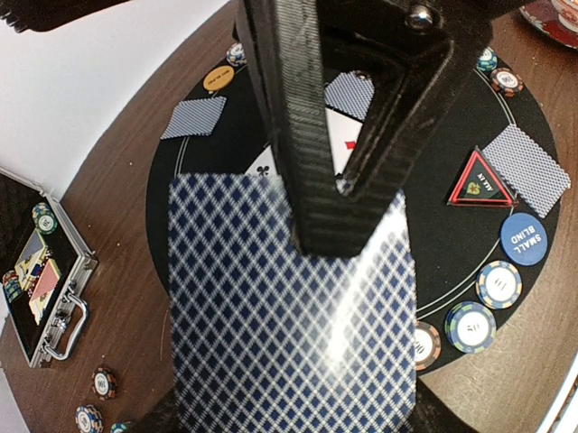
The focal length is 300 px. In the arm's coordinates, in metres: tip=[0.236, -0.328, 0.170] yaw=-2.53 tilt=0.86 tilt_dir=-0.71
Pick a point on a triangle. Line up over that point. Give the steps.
Triangle: at (480, 187)
Where the gripper would land: (300, 383)
Offset right in the picture ≈ 0.132 m
Offset up in the picture ≈ 0.141 m
Picture right, in the arm's axes = (cos(yaw), sin(yaw)) = (cos(-2.53), sin(-2.53)) = (-0.819, -0.574)
Picture up, in the arm's axes = (-sin(yaw), cos(yaw)) = (0.574, -0.819)
Move = offset right × picture right + offset up × picture up = 0.132 × (-0.819, -0.574) + 0.141 × (0.574, -0.819) = (-0.027, -0.191) m
Target = tip + move = (0.236, -0.328) + (-0.027, -0.191) = (0.209, -0.519) m
Length of the move = √((-0.027)² + (-0.191)²) = 0.193 m
Lined up before moving (within 0.02 m)? 0.193 ≥ 0.02, so no
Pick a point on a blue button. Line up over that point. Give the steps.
Blue button: at (525, 238)
Where the gripper would land: (300, 383)
Offset right in the picture ≈ 0.164 m
Offset up in the picture ≈ 0.088 m
Picture right, in the arm's axes = (cos(yaw), sin(yaw)) = (cos(-2.53), sin(-2.53)) = (-0.819, -0.574)
Picture up, in the arm's axes = (-sin(yaw), cos(yaw)) = (0.574, -0.819)
Move = offset right × picture right + offset up × picture up = 0.164 × (-0.819, -0.574) + 0.088 × (0.574, -0.819) = (-0.084, -0.166) m
Target = tip + move = (0.236, -0.328) + (-0.084, -0.166) = (0.152, -0.494) m
Length of the move = √((-0.084)² + (-0.166)²) = 0.186 m
Lined up before moving (within 0.02 m)? 0.186 ≥ 0.02, so no
